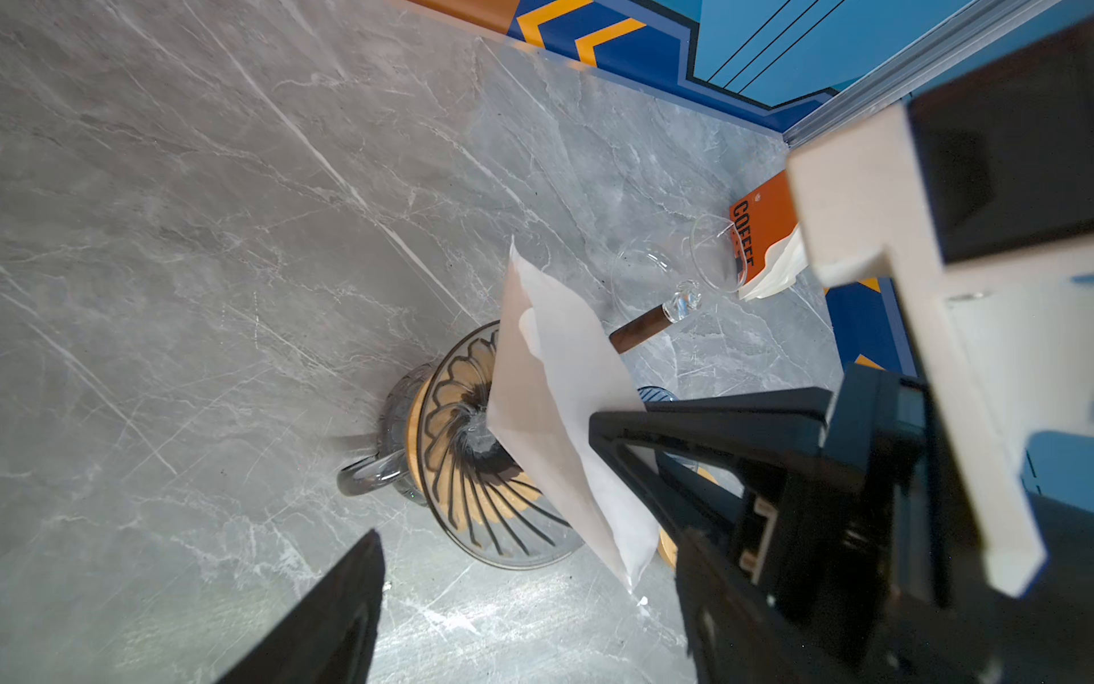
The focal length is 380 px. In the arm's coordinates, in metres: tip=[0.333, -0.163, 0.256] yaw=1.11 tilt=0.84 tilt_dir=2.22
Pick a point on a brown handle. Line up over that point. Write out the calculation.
Brown handle: pixel (636, 331)
Spot straight below the gripper: (396, 482)
Offset right in the picture ~ 0.202 m
Offset up in the picture ~ 0.122 m
Picture right, in the arm's axes = (cos(yaw), sin(yaw)) = (cos(1.11), sin(1.11)) = (0.445, 0.896)
Picture up, in the arm's axes = (-sin(yaw), cos(yaw)) = (-0.896, 0.445)
Move = offset right * picture right + offset up * picture up = 0.202 * (0.445, 0.896) + 0.122 * (-0.896, 0.445) = (-0.019, 0.235) m
Target = tip + move = (0.333, -0.163) + (-0.019, 0.235) = (0.314, 0.072) m
Distance to move = sqrt((-0.019)**2 + 0.235**2) = 0.236 m
Already lined up (within 0.02 m)? 0.236 >= 0.02, so no
